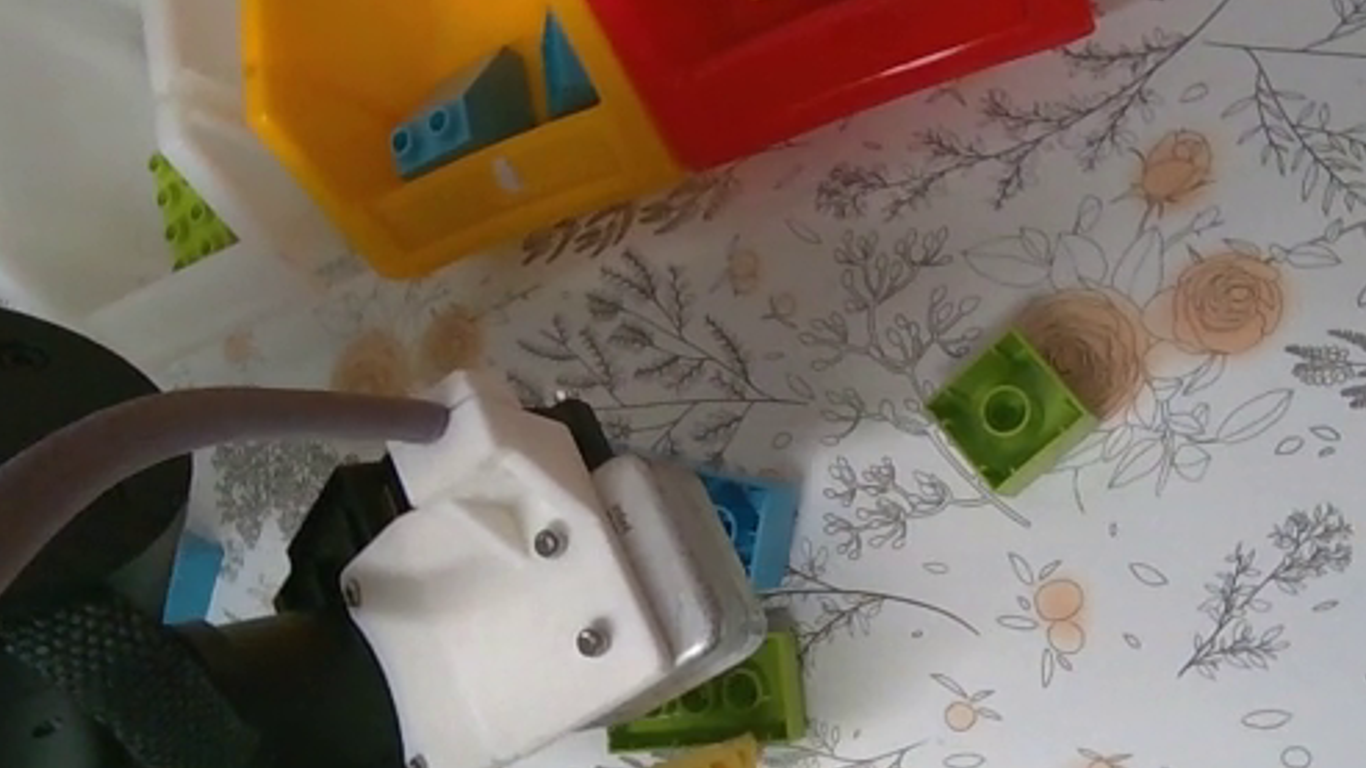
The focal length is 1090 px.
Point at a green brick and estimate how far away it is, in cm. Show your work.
Location: (1007, 414)
Edge pixels: (967, 364), (1051, 463)
Size in pixels = sqrt((1051 - 967)^2 + (463 - 364)^2) = 130 px
Physical size ≈ 3.4 cm
Distance = focal length * physical size / size in pixels = 1090 * 3.4 / 130 = 28.5 cm
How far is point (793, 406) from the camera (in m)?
0.329
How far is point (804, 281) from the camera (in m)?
0.330
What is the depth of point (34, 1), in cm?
42.4
